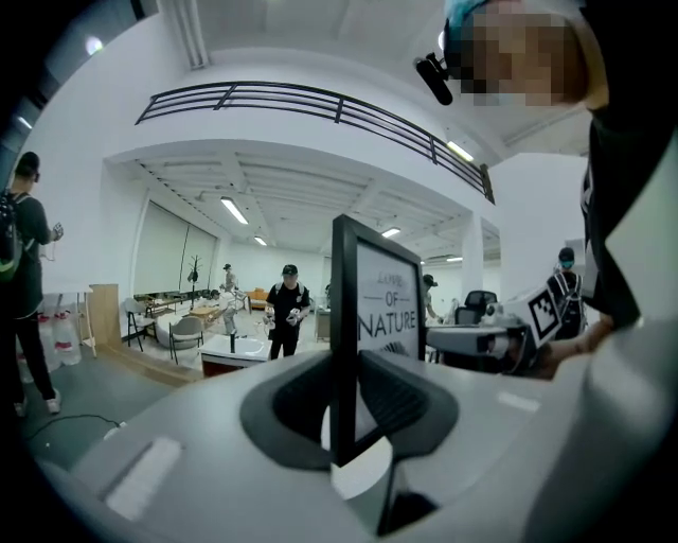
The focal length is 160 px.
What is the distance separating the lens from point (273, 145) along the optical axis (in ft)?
4.019

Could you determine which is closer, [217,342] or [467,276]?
[217,342]

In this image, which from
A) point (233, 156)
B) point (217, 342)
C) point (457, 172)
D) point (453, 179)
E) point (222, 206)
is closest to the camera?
point (217, 342)

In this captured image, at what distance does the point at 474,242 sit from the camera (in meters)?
1.942

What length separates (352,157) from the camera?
138.9 centimetres

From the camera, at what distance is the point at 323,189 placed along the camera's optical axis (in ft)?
7.862

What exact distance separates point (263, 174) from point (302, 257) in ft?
12.373

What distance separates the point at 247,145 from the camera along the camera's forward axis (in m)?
1.186

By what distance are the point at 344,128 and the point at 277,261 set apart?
4817 mm

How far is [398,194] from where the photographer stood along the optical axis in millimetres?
2314

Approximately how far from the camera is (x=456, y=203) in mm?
1816

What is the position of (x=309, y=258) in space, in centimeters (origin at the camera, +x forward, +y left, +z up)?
(574.2, 117.2, 51.9)

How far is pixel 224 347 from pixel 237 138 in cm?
194.0

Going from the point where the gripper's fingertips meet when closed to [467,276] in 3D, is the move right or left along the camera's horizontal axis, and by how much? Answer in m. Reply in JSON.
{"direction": "right", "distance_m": 1.829}

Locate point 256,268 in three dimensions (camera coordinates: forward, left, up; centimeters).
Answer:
(518.6, 296.1, 12.6)

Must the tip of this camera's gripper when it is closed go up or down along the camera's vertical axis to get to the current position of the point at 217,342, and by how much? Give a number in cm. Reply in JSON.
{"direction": "down", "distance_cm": 61.0}

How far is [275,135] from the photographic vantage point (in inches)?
46.78

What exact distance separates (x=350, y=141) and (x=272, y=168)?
1.158 metres

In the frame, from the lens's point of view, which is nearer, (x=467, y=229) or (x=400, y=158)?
(x=400, y=158)

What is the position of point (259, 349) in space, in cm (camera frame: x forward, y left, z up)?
(129.9, 76.6, -71.1)

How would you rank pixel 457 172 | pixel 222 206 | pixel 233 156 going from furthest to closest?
pixel 222 206, pixel 457 172, pixel 233 156

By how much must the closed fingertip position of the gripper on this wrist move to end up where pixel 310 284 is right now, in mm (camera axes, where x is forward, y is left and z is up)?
(5579, 1130, -390)

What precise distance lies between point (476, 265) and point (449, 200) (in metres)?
0.994

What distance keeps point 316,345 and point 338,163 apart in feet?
11.141

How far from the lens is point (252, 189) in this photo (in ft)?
7.929

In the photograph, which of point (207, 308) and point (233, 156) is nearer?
point (233, 156)

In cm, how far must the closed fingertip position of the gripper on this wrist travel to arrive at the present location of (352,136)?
198.7
